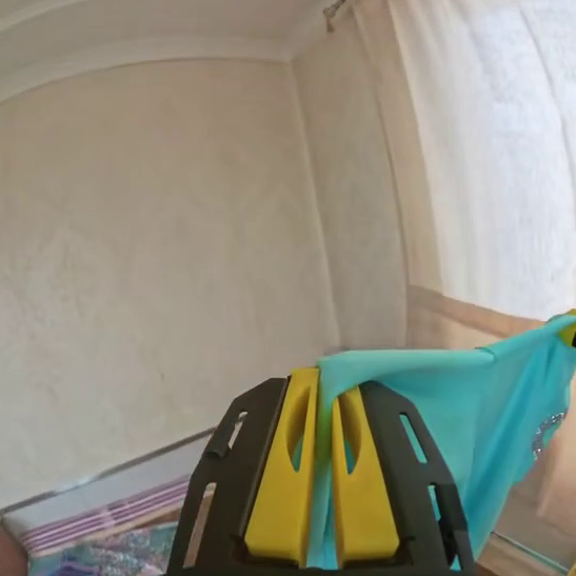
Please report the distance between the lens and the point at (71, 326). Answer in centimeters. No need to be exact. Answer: The point at (71, 326) sits about 121 centimeters away.
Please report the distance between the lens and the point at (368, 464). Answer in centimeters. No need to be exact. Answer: The point at (368, 464) sits about 7 centimeters away.
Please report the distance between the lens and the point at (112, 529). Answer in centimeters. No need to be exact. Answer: The point at (112, 529) sits about 115 centimeters away.
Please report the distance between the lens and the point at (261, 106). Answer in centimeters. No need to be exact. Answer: The point at (261, 106) sits about 148 centimeters away.
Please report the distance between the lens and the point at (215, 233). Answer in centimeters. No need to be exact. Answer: The point at (215, 233) sits about 146 centimeters away.
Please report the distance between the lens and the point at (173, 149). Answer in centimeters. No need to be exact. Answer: The point at (173, 149) sits about 135 centimeters away.
